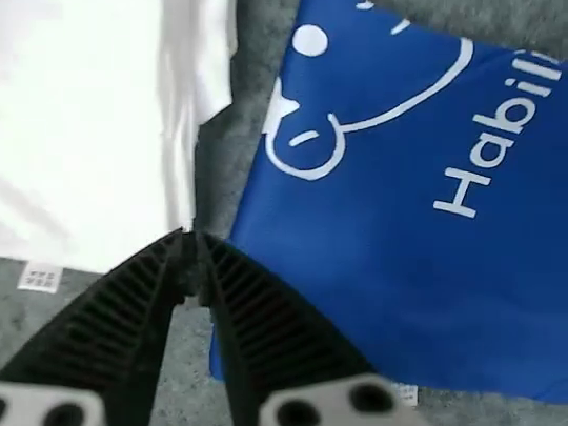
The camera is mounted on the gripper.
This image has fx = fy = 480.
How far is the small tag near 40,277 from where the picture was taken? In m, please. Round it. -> 0.20 m
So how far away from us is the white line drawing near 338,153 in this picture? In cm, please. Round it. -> 17 cm
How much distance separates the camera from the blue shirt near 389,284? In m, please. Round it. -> 0.19 m
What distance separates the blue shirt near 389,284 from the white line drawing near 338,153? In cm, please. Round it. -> 6 cm
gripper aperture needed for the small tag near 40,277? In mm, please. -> 17 mm
